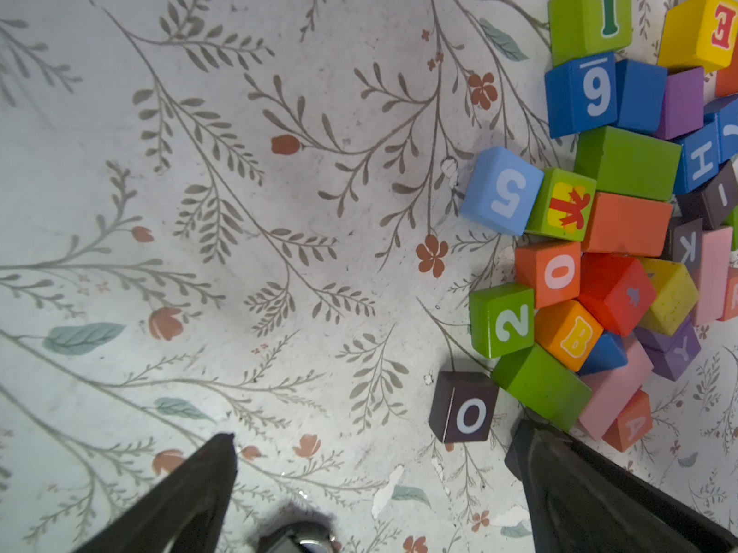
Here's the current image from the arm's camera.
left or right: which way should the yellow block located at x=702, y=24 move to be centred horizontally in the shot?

Left.

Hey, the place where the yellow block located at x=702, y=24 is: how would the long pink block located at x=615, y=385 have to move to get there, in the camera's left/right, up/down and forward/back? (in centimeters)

Right by 1.9 cm; up by 18.2 cm; back by 3.3 cm.

